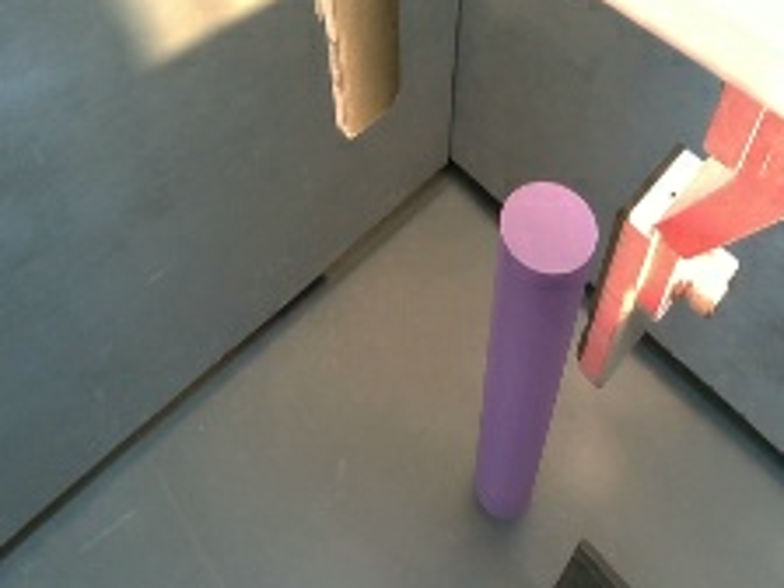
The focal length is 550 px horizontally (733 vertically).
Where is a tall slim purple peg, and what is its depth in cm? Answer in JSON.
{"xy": [530, 362], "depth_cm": 20.1}
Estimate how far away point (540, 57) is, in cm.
36.9
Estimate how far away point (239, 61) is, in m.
0.33
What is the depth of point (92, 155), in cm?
29.0
